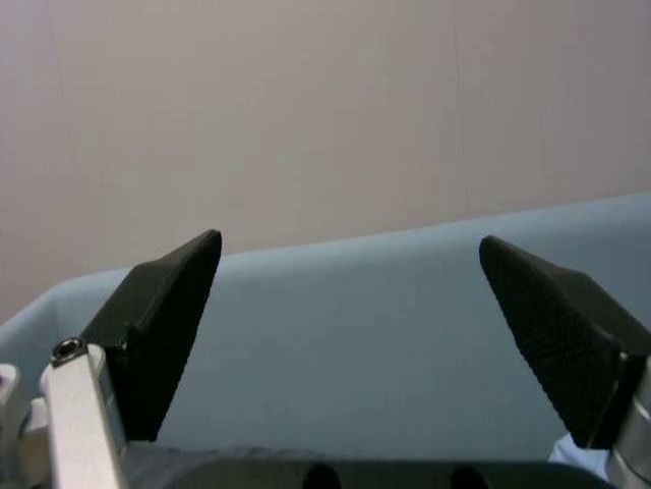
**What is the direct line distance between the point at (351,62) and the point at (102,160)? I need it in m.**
0.471 m

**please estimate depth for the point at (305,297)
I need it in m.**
0.439 m

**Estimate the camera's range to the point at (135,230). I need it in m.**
0.620 m

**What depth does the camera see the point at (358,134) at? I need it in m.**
0.519 m

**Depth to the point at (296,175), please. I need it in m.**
0.545 m

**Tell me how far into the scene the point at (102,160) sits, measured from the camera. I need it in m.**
0.603 m

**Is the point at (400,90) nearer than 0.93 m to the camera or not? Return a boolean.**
true

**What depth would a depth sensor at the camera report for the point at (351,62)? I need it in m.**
0.510 m

